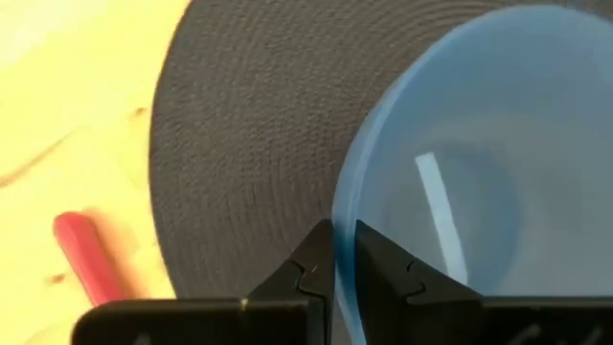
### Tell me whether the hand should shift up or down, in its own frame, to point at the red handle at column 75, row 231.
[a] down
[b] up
[a]

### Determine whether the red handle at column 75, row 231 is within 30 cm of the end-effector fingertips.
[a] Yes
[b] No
[a]

